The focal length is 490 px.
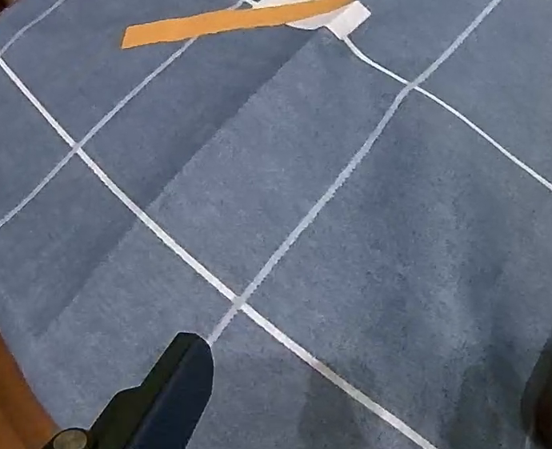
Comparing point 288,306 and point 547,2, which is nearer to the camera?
point 288,306

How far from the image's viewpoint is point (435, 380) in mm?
166

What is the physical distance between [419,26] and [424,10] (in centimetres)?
1.3

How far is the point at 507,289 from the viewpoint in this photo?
175mm

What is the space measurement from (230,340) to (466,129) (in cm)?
13.6

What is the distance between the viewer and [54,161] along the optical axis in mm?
236

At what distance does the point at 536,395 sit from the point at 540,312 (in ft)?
0.11

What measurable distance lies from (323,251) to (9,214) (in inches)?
6.34

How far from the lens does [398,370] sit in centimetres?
17.1

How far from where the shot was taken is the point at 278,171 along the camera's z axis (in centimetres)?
20.7

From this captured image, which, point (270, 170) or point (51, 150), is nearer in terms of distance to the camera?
point (270, 170)

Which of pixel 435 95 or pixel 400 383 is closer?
pixel 400 383

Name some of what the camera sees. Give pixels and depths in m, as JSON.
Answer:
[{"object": "orange tape strip", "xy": [239, 22], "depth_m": 0.256}, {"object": "blue checked tablecloth", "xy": [354, 223], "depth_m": 0.196}]

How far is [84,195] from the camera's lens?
22.4 cm

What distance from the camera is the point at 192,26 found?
260 millimetres

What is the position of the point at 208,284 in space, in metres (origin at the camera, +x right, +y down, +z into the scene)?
(-0.027, 0.024, 0.194)

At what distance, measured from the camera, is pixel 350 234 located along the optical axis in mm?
195

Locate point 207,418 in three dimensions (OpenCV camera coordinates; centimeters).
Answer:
(-2.8, 7.2, 17.5)
